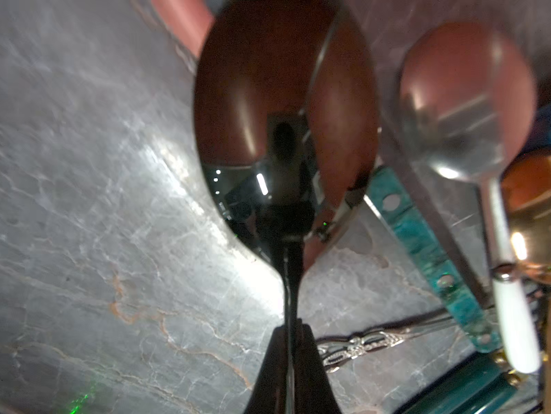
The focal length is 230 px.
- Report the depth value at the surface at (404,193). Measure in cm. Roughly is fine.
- Around 8 centimeters.
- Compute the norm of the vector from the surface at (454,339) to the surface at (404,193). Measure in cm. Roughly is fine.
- Roughly 11 centimeters.
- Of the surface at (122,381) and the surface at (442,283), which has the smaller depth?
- That's the surface at (442,283).
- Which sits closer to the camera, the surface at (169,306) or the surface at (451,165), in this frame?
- Looks like the surface at (451,165).
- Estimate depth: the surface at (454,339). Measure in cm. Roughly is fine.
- The camera is 13 centimeters from the surface at (454,339).
